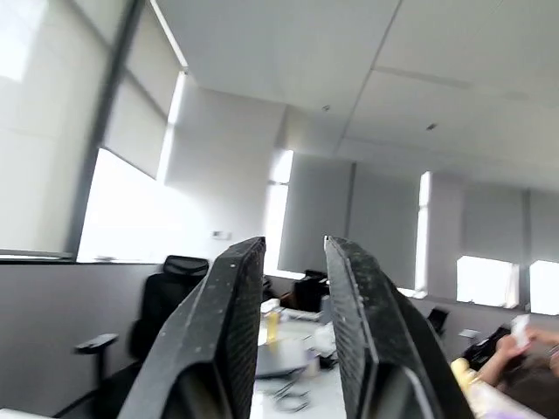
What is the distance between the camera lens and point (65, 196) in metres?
1.52

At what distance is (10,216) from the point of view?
48.27 inches

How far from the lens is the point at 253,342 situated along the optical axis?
0.244 feet

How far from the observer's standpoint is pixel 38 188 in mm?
1357

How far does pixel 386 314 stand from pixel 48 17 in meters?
2.04

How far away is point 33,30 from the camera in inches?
48.02

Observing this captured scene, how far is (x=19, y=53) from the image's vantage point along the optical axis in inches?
46.26

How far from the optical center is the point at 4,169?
117.8 centimetres

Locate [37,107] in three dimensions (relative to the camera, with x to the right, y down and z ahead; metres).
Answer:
(-1.247, -0.589, 1.299)

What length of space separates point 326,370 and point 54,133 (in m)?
1.79

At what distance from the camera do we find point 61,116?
1.45 metres

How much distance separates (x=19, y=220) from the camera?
126.8cm

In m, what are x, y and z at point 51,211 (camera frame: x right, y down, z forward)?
(-1.291, -0.083, 1.442)

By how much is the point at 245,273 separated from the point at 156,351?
2.6cm

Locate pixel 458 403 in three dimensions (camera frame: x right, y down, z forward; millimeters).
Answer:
(29, 31, 46)
